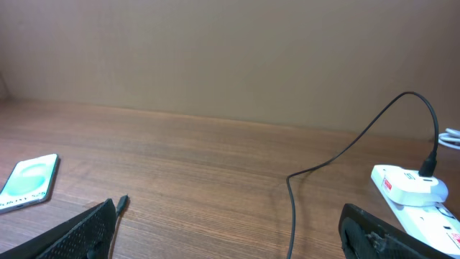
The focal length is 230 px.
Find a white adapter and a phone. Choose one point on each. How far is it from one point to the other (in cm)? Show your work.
White adapter: pixel (414, 195), depth ≈ 30.5 cm
Phone: pixel (26, 191), depth ≈ 37.3 cm
Gap in the image plane ≈ 57.3 cm
Depth gap = 37.3 - 30.5 = 6.8 cm
Straight-line distance = √(gap in the image plane² + depth gap²) = √(57.3² + 6.8²) = 57.7 cm
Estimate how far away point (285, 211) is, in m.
0.342
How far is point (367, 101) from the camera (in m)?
0.544
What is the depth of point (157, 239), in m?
0.299
